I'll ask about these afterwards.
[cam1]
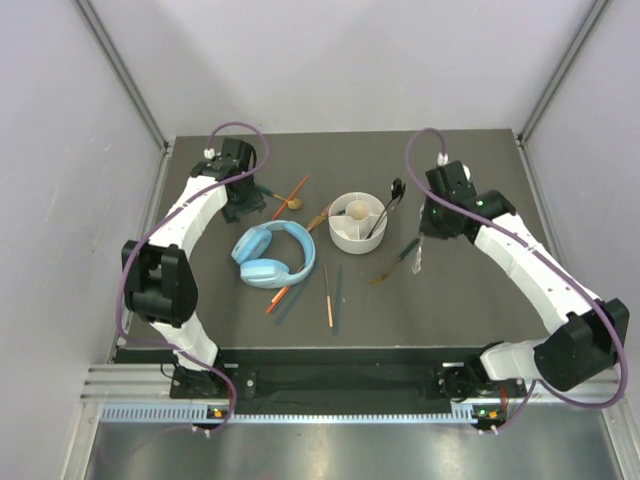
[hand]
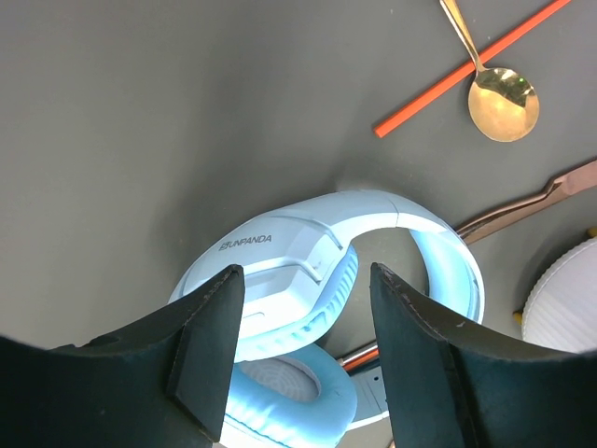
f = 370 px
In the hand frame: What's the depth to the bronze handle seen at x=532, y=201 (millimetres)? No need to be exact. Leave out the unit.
270
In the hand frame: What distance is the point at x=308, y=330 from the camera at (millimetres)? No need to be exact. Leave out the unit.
189
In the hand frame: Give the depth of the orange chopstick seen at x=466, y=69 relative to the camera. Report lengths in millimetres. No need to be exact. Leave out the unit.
231
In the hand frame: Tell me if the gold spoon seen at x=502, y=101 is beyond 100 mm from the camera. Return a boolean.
True
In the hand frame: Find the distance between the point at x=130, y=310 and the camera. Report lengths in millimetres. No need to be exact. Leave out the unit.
283
